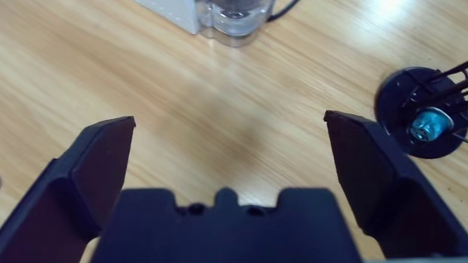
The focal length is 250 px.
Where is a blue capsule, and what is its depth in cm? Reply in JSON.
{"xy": [427, 123], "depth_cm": 25.2}
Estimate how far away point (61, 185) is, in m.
0.07
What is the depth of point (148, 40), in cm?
30.9
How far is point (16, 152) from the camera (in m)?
0.28
